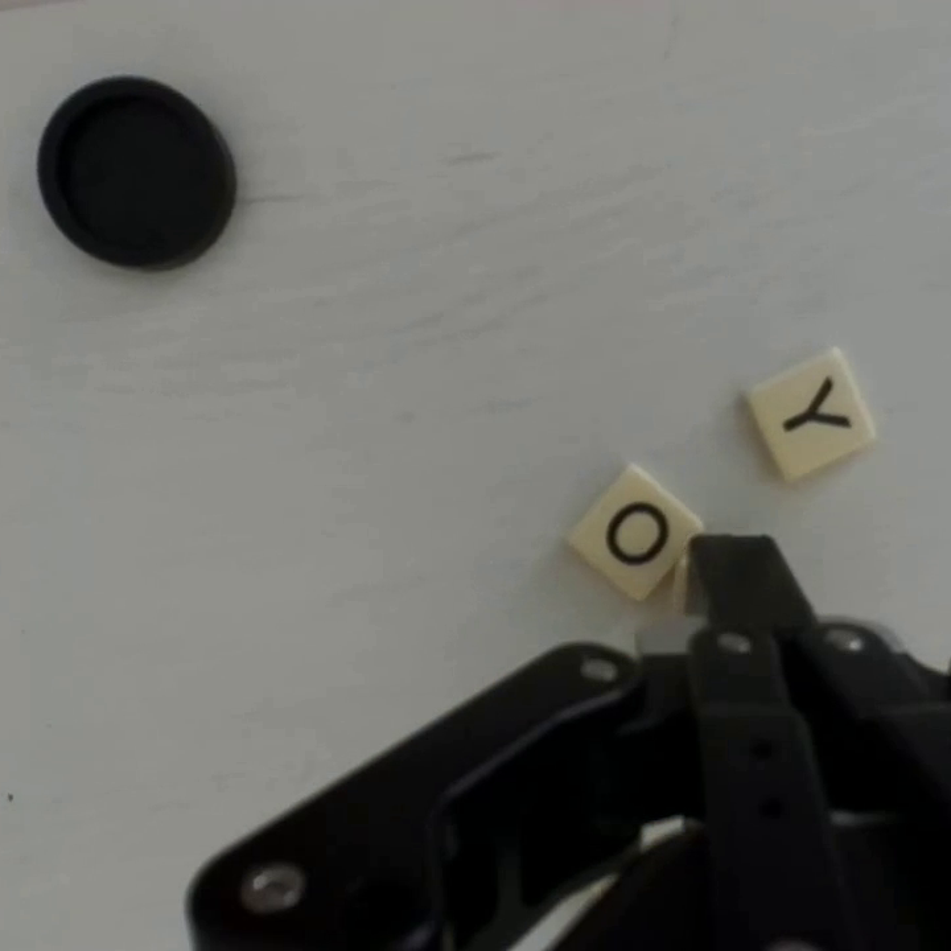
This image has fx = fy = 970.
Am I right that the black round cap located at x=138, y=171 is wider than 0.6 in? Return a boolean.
True

